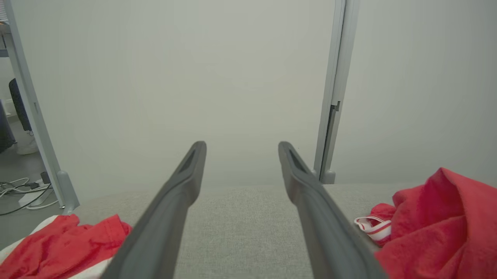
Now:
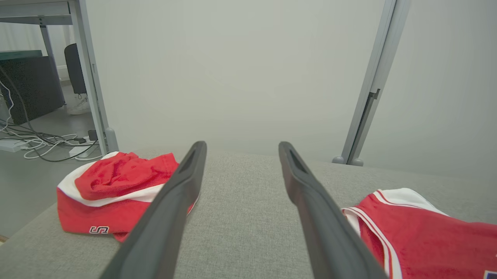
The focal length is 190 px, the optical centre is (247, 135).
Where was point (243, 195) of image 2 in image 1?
[206, 251]
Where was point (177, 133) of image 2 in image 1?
[140, 167]
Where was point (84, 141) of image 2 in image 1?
[37, 185]
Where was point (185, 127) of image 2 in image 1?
[148, 160]
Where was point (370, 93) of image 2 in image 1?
[332, 105]
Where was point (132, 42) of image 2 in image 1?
[77, 76]
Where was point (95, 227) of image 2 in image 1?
out of view
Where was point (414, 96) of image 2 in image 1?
[372, 105]
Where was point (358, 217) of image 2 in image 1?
hidden
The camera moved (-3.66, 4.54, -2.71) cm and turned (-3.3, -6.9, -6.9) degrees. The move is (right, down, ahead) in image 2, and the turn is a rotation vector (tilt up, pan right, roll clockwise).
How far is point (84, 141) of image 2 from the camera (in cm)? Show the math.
Match in image 1: (37, 185)
Lens distortion: too large to triangulate
Estimated depth ≈ 119.8 cm
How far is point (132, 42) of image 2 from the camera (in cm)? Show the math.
Match in image 1: (77, 76)
Lens distortion: too large to triangulate
Estimated depth ≈ 66.3 cm
